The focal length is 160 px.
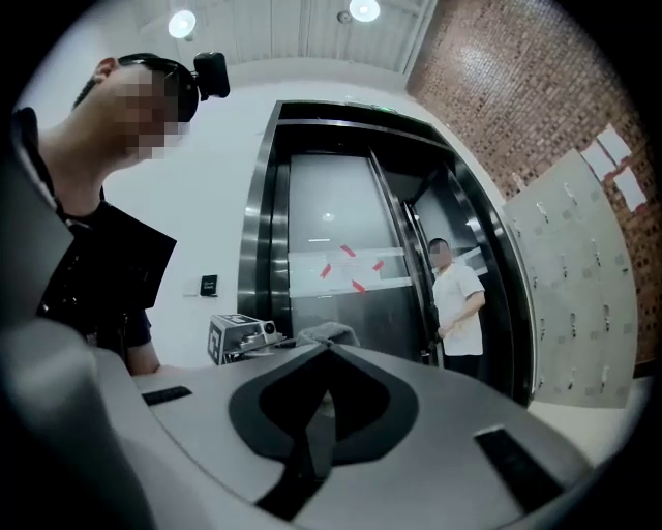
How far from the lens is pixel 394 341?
72.4 centimetres

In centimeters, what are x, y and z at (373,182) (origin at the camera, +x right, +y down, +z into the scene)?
(29.7, -56.5, 100.0)

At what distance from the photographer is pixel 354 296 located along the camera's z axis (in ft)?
2.566

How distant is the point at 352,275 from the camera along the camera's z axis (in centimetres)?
81.5

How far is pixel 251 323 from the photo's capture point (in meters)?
0.209

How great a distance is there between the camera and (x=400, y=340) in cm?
72.8

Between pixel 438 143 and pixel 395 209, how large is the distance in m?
0.926

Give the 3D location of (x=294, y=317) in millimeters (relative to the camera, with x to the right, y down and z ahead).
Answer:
(-177, 257, 713)

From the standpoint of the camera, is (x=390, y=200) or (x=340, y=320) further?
(x=390, y=200)

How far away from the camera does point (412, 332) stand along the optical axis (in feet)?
2.446

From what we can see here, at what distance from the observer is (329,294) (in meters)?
0.771

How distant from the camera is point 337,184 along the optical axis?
0.969 metres

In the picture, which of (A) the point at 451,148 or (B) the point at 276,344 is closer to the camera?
(B) the point at 276,344

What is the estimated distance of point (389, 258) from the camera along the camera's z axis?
863mm

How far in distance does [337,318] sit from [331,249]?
358 millimetres

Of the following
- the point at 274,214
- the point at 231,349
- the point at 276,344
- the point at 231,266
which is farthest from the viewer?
the point at 274,214

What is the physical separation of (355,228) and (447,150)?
3.974 feet

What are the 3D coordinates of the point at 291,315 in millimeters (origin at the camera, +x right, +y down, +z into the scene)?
(-193, 248, 716)

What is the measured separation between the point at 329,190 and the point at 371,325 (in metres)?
0.833

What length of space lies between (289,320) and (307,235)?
0.454 metres

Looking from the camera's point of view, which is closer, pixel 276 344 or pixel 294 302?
pixel 276 344

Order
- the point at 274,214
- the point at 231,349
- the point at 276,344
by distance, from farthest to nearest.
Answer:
the point at 274,214, the point at 276,344, the point at 231,349

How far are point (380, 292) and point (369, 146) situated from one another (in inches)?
44.56
